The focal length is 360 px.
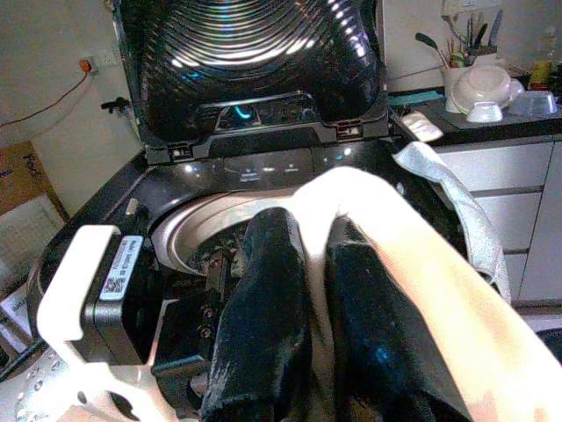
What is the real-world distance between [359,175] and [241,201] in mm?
634

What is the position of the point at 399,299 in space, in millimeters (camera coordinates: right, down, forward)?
(22, 17, 65)

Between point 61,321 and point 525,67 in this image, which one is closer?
point 61,321

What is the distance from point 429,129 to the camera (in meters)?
1.123

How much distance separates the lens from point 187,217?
716 millimetres

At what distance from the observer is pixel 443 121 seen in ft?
3.848

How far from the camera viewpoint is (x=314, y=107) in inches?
26.49

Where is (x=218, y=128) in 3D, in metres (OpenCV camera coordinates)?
(-0.125, -0.153, 0.714)

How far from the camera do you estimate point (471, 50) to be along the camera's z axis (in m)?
1.239

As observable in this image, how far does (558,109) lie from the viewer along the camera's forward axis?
1075 mm

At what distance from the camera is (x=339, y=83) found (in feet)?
2.117

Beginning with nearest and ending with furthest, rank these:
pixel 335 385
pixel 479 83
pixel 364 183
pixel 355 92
pixel 335 385, pixel 364 183, pixel 355 92, pixel 479 83

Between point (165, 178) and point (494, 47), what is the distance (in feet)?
3.877

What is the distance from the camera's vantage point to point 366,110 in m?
0.658

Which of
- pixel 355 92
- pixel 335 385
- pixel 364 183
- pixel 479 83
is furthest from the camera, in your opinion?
pixel 479 83

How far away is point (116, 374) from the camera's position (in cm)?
12.3

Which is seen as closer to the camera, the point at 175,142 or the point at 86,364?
the point at 86,364

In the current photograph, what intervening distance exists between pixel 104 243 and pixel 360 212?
85mm

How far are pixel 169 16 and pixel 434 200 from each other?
543 millimetres

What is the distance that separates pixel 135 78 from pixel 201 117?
0.140 metres

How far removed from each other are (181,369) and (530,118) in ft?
4.187

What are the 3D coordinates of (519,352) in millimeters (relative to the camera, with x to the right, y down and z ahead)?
(58, 36, 85)

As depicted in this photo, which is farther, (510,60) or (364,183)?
(510,60)
